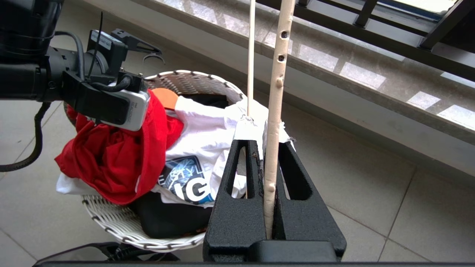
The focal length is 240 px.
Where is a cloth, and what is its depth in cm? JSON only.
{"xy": [112, 157], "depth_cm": 39.4}
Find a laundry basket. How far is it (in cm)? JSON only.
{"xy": [188, 82], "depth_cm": 52.0}
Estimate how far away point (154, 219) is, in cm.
44.1
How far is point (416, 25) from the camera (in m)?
0.474
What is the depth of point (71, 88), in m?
0.265
